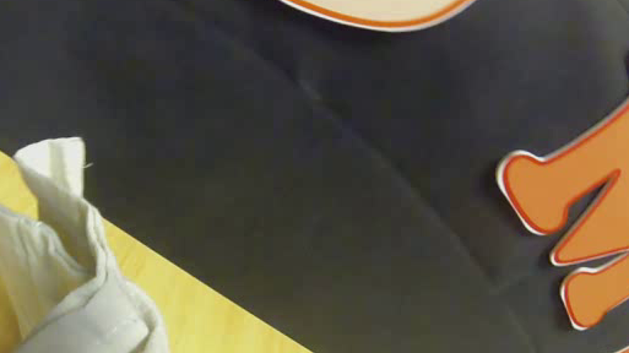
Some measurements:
[request] Camera distance of the black cloth wall at x=107, y=50?
[reply] 0.362 m
[request] Which one is less deep in the scene, the surface at x=449, y=157 or the surface at x=399, y=266?
[reply] the surface at x=449, y=157
[request] the surface at x=303, y=134 further from lens than the surface at x=224, y=4
[reply] yep
[request] Compared with the surface at x=157, y=199, is the surface at x=168, y=56 farther from the camera?
[reply] nope
